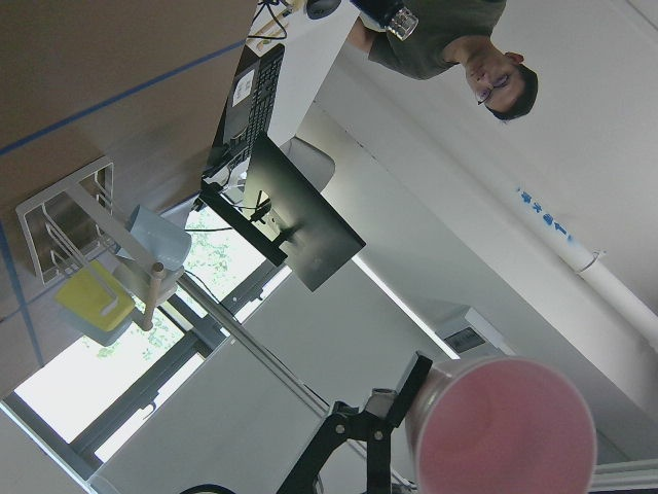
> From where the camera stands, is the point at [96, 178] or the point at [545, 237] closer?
point at [96, 178]
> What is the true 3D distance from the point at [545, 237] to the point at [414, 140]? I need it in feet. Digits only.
2.7
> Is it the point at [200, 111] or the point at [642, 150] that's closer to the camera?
point at [200, 111]
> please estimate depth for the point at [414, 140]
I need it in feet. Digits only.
8.2
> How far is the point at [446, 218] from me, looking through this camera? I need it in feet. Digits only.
7.8
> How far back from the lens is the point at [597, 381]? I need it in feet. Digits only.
7.8
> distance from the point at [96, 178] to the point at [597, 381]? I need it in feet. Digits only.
8.3
